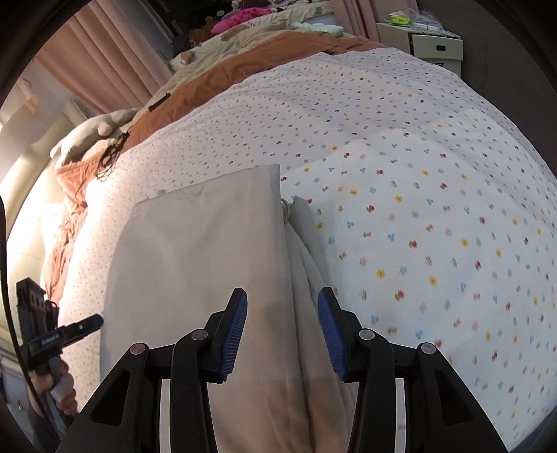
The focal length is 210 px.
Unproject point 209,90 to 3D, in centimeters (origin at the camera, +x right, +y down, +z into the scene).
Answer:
(-21.6, -44.9, 50.2)

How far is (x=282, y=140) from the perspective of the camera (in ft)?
0.970

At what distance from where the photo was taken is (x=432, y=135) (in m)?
0.196

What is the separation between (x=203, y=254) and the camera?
0.195 m

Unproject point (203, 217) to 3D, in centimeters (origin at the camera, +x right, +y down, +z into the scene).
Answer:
(-8.2, -2.3, 21.4)

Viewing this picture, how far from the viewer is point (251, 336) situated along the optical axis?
13.9 cm

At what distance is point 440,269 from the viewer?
13.8 centimetres

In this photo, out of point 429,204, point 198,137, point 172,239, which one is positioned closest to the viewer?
point 429,204

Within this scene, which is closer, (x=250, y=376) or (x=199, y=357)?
(x=199, y=357)

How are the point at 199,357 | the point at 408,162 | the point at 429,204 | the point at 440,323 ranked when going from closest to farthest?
the point at 199,357, the point at 440,323, the point at 429,204, the point at 408,162

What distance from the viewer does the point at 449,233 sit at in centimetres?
14.5

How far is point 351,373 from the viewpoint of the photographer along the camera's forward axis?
6.3 centimetres

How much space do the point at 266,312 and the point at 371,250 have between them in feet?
0.329

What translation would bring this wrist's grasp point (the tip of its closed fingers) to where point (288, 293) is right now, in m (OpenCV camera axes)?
(0.003, 0.000, 0.016)

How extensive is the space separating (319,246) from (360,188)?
75 millimetres

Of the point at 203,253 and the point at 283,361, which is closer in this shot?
the point at 283,361

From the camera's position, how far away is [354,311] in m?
0.157

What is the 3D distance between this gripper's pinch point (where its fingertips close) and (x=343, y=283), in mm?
65

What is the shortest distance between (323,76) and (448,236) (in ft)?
1.344

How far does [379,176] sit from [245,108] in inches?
14.05

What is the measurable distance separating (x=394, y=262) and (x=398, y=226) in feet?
0.112

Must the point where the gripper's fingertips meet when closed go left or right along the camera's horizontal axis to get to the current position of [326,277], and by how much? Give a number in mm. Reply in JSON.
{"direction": "right", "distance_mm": 37}

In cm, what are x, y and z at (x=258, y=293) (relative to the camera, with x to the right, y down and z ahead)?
(-1.7, 3.9, 15.2)

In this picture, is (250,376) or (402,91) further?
(402,91)

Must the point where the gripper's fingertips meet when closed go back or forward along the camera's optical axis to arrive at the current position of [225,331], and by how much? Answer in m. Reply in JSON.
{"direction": "back", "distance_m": 0.047}

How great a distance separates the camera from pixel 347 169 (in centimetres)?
22.2

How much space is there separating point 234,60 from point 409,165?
2.060 feet
